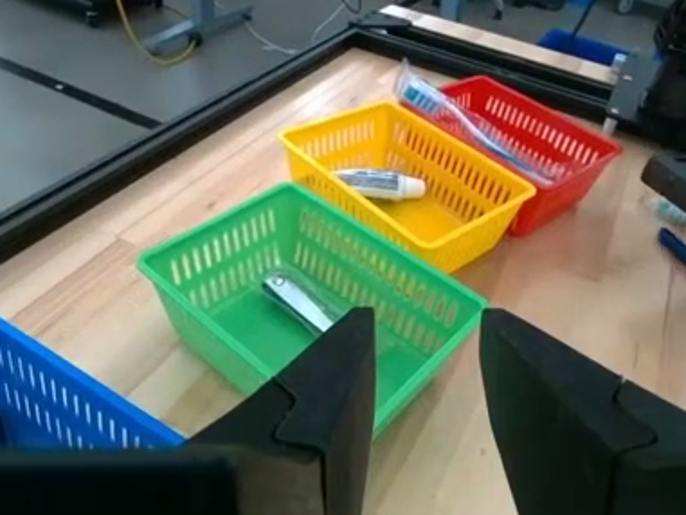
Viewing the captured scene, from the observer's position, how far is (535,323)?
1.226 feet

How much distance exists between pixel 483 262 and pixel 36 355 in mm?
284

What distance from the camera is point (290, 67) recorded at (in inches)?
23.59

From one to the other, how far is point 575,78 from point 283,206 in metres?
0.454

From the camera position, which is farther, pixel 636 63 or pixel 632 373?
pixel 636 63

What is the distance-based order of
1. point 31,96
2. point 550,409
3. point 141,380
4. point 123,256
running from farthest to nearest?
point 31,96, point 123,256, point 141,380, point 550,409

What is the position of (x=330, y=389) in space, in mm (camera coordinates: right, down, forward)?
(-1, 17, 74)

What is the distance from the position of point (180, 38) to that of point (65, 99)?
719 millimetres

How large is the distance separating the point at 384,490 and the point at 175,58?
262.8 cm

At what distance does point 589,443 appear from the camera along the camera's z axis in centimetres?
6.2

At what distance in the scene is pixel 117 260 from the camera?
38.5 centimetres

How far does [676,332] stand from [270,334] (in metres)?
0.266

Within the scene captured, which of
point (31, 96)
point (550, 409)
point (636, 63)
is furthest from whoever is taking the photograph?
point (31, 96)

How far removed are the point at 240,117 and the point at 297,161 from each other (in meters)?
0.165

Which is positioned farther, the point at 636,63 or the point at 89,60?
the point at 89,60

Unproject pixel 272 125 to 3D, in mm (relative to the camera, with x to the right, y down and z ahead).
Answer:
(-63, -121, 535)

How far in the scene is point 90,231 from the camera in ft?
1.325

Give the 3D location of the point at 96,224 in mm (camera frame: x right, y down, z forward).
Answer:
(-169, -23, 409)

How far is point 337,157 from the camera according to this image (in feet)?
1.484

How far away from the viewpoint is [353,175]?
423mm

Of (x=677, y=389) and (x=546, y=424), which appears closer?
(x=546, y=424)

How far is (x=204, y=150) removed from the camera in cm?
49.2

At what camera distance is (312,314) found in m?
0.343
